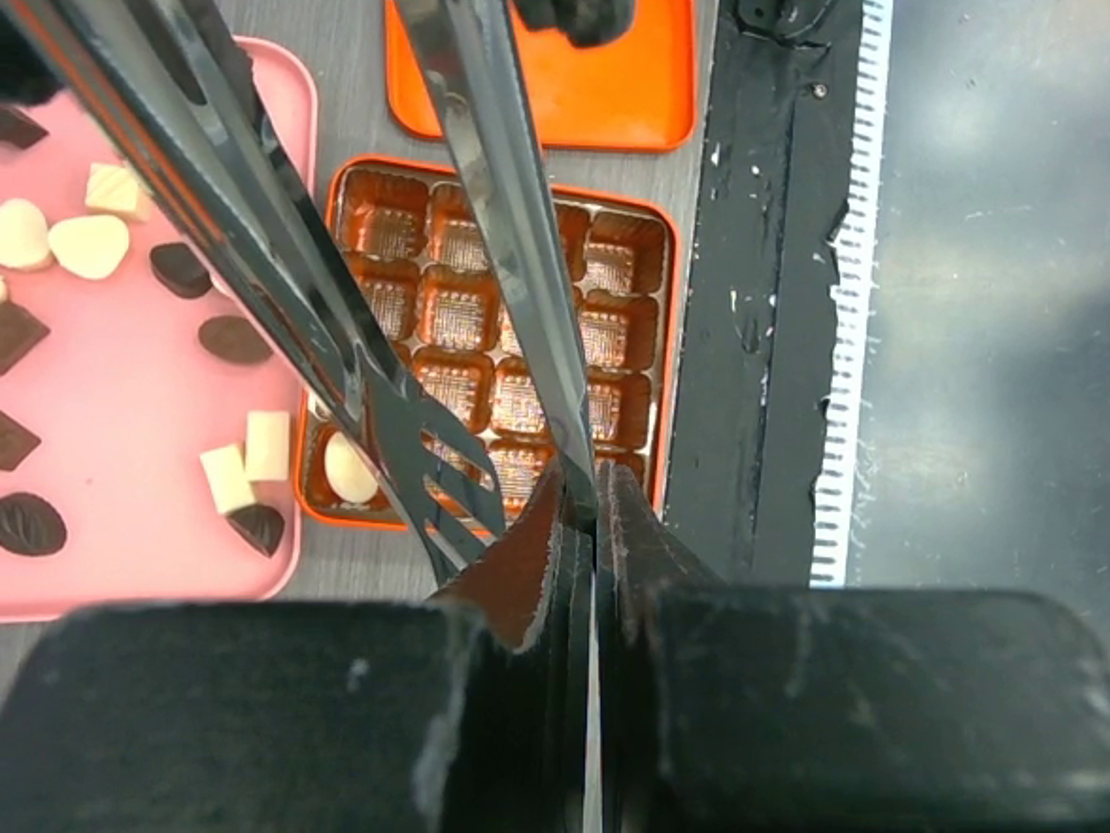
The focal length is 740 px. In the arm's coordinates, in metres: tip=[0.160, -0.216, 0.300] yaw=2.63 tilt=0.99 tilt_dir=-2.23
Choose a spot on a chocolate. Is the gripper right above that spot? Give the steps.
Chocolate: pixel (91, 246)
Spot straight below the gripper: (485, 462)
Gap right in the image ≈ -0.199 m
Gap up in the image ≈ 0.109 m
Image right, in the arm's axes = (cos(yaw), sin(yaw)) = (cos(2.63), sin(2.63)) = (-0.872, 0.490)
Image up, in the arm's axes = (-sin(yaw), cos(yaw)) = (-0.490, -0.872)
Move = gap right · image right + gap up · image up = -0.199 · (-0.872, 0.490) + 0.109 · (-0.490, -0.872) = (0.120, -0.193) m
New position = tip + move = (0.160, -0.216) + (0.120, -0.193) = (0.280, -0.409) m
Length of the move = √(0.120² + (-0.193)²) = 0.227 m
Lined up (within 0.02 m)? 0.227 ≥ 0.02, so no
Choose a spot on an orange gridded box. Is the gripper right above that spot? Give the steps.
Orange gridded box: pixel (608, 331)
Spot straight below the gripper: (485, 462)
Gap right in the image ≈ 0.071 m
Gap up in the image ≈ 0.076 m
Image right, in the arm's axes = (cos(yaw), sin(yaw)) = (cos(2.63), sin(2.63)) = (-0.872, 0.490)
Image up, in the arm's axes = (-sin(yaw), cos(yaw)) = (-0.490, -0.872)
Move = gap right · image right + gap up · image up = 0.071 · (-0.872, 0.490) + 0.076 · (-0.490, -0.872) = (-0.099, -0.031) m
New position = tip + move = (0.160, -0.216) + (-0.099, -0.031) = (0.061, -0.247) m
Length of the move = √((-0.099)² + (-0.031)²) = 0.104 m
Lined up (within 0.02 m)? 0.104 ≥ 0.02, so no
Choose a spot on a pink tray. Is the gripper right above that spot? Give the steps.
Pink tray: pixel (114, 380)
Spot straight below the gripper: (485, 462)
Gap right in the image ≈ -0.192 m
Gap up in the image ≈ 0.044 m
Image right, in the arm's axes = (cos(yaw), sin(yaw)) = (cos(2.63), sin(2.63)) = (-0.872, 0.490)
Image up, in the arm's axes = (-sin(yaw), cos(yaw)) = (-0.490, -0.872)
Move = gap right · image right + gap up · image up = -0.192 · (-0.872, 0.490) + 0.044 · (-0.490, -0.872) = (0.146, -0.132) m
New position = tip + move = (0.160, -0.216) + (0.146, -0.132) = (0.306, -0.348) m
Length of the move = √(0.146² + (-0.132)²) = 0.197 m
Lined up (within 0.02 m)? 0.197 ≥ 0.02, so no
